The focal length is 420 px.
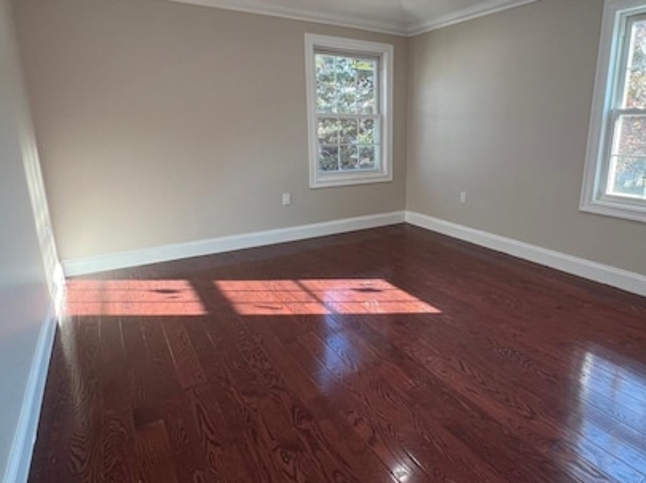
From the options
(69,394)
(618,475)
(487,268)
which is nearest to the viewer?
(618,475)

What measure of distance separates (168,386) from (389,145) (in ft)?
11.9

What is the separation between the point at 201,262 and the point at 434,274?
2.11 m

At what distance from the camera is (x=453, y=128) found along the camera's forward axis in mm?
4282

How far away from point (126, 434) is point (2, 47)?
87.6 inches

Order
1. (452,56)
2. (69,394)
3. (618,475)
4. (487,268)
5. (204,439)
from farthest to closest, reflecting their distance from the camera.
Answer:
(452,56) > (487,268) > (69,394) > (204,439) > (618,475)

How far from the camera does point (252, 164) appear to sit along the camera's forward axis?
4.26 metres

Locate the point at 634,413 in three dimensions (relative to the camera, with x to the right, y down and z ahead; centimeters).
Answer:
(137, 76, 166)

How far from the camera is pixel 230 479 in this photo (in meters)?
1.60

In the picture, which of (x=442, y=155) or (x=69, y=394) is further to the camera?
(x=442, y=155)

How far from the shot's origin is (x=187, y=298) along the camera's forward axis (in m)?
3.22

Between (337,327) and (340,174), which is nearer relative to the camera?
(337,327)

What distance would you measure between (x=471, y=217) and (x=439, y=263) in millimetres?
890

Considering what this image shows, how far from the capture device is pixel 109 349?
257 cm

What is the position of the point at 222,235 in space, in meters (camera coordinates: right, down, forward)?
(-0.93, -0.08, 4.32)

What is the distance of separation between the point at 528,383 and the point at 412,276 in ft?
5.13

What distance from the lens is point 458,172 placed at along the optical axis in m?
4.32

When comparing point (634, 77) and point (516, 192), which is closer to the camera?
point (634, 77)

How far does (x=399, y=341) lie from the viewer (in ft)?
7.87

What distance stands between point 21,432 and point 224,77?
3.11 m

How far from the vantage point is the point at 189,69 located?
12.5 feet

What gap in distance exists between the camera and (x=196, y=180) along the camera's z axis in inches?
161

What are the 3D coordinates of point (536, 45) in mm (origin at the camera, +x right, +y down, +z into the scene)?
(1842, -1689, 3244)
